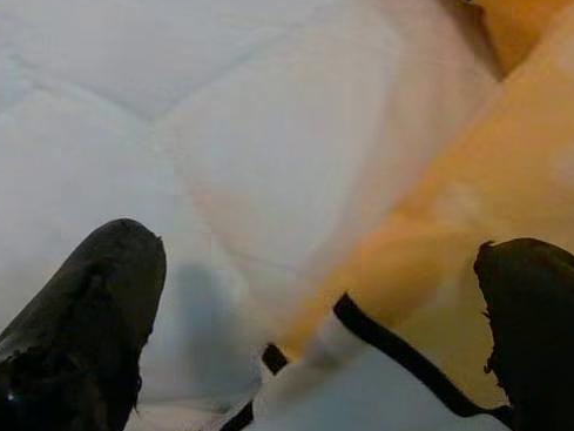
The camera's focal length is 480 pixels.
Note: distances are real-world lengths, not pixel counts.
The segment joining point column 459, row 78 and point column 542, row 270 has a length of 78 mm.
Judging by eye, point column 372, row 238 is 125 mm from the camera.
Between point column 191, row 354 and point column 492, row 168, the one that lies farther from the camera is point column 191, row 354.
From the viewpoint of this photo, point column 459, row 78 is 144 mm away.
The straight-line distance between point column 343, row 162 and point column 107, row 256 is 77 mm.
